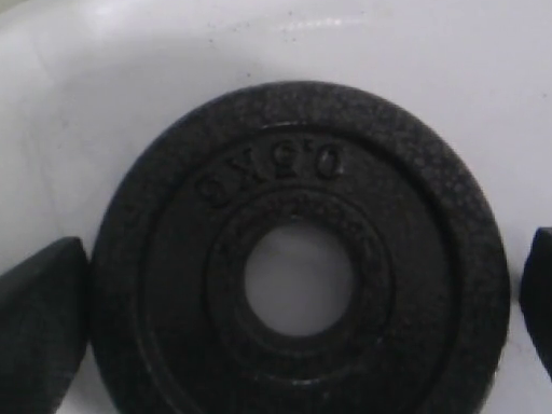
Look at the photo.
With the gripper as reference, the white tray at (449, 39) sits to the right.
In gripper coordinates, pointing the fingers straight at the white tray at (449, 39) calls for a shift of 3.4 cm to the right and 4.9 cm up.
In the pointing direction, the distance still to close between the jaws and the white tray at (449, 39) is 3.0 cm.
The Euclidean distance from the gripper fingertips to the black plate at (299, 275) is 0.4 cm.
